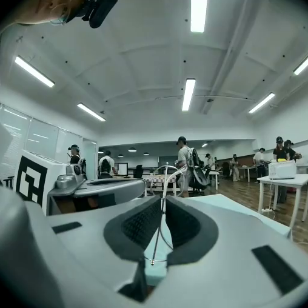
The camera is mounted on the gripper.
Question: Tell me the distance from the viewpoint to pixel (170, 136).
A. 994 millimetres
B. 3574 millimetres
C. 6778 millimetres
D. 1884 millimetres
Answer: B

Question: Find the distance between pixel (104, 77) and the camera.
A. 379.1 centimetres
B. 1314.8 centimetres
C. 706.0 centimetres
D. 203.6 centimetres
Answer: D

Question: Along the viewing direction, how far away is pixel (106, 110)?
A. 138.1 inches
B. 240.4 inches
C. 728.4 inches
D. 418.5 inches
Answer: A

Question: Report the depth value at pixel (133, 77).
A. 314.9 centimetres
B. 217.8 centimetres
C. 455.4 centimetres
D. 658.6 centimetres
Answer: B

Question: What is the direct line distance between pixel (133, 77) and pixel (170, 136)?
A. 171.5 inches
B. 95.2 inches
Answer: B

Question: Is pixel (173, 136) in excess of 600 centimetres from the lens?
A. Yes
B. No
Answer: B

